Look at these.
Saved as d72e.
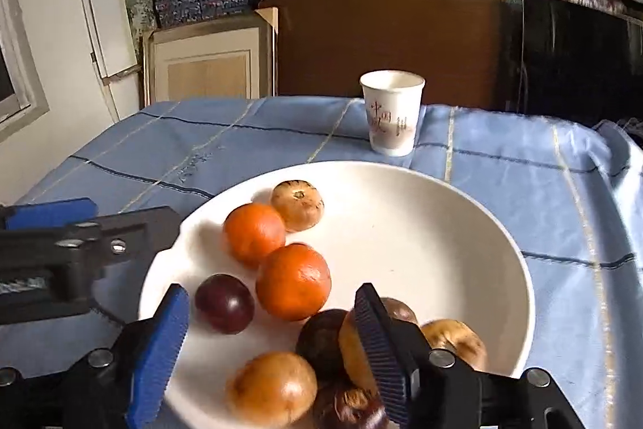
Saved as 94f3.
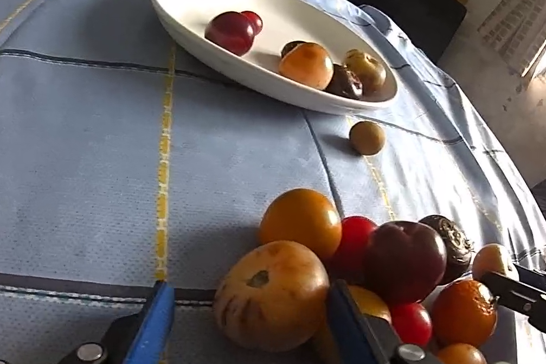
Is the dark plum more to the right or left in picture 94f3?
right
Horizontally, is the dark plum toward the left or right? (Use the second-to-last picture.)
left
